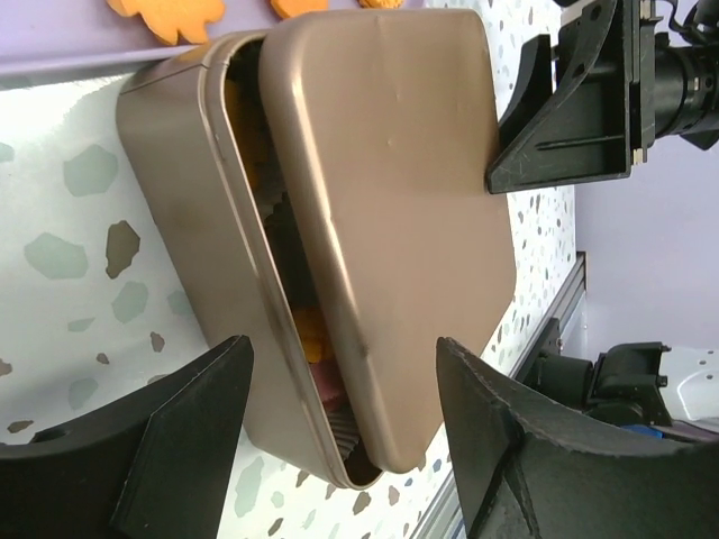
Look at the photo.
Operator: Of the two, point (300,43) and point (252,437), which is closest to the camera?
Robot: point (300,43)
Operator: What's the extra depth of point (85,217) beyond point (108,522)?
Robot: approximately 8.2 cm
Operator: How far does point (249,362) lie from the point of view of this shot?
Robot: approximately 14.4 cm
